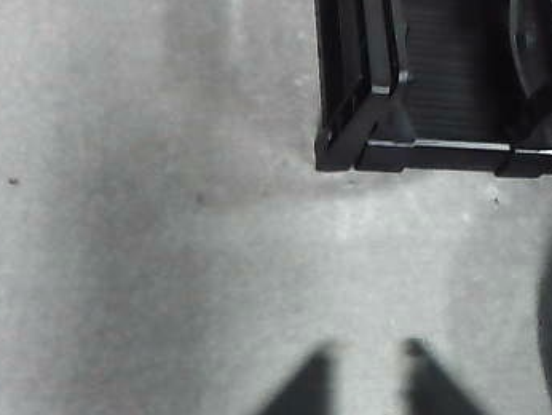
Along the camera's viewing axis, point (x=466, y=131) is 0.35 meters out.
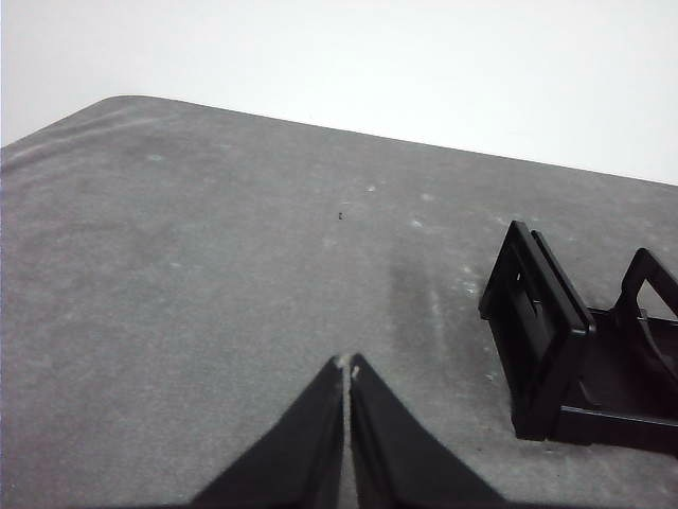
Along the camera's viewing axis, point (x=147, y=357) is 0.28 meters out.
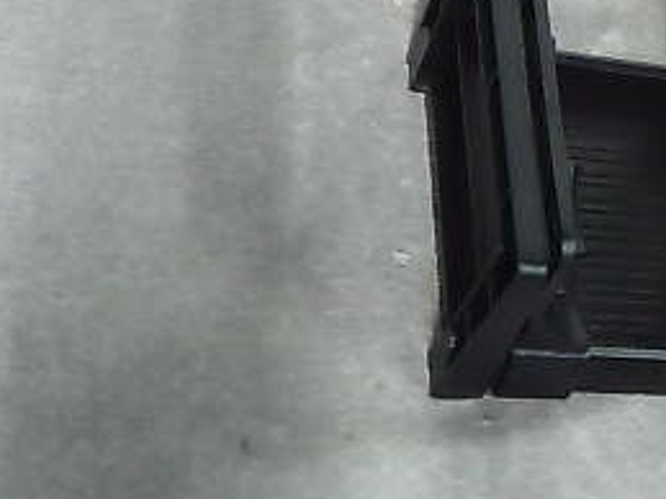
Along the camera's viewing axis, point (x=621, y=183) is 0.38 meters out.
